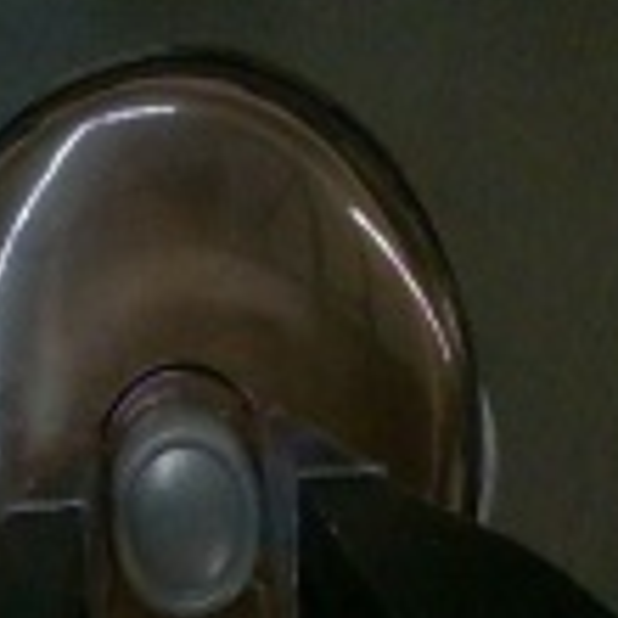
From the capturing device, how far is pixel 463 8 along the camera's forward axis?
0.873ft

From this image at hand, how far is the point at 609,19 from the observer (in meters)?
0.275

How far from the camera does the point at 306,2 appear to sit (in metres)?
0.257

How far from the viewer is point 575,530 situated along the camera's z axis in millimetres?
279

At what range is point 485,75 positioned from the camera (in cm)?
26.8

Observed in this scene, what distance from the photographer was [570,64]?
273mm

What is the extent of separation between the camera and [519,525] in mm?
275
